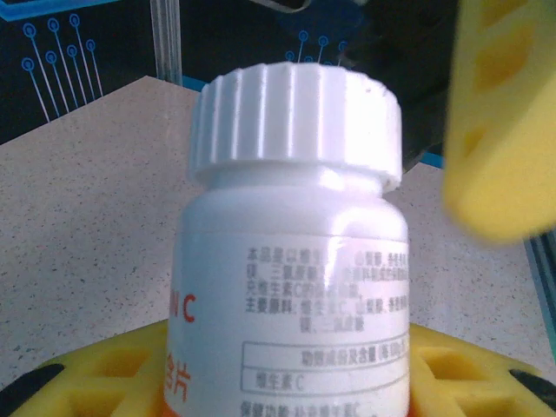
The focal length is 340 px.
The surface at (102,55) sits 0.562 m from the camera.
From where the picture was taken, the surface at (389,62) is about 0.142 m away.
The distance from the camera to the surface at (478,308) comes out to 0.364 m.
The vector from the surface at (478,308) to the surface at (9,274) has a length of 0.476 m.
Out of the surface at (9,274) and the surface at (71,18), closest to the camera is the surface at (9,274).
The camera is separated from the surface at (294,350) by 0.045 m.
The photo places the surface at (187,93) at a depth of 0.644 m.
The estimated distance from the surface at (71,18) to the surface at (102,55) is 0.075 m.
